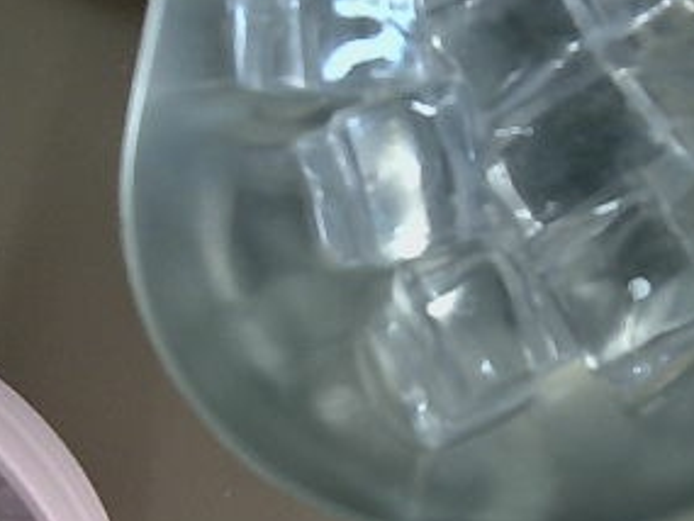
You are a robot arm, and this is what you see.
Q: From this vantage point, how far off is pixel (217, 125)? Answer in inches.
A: 5.8 inches
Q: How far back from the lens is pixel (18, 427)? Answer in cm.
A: 26.4 centimetres
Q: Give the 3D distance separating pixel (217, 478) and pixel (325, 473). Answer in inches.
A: 8.0 inches
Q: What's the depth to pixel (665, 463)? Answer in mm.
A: 143 millimetres
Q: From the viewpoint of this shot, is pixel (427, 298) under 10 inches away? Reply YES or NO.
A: YES
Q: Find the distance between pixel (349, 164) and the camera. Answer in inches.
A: 6.0 inches
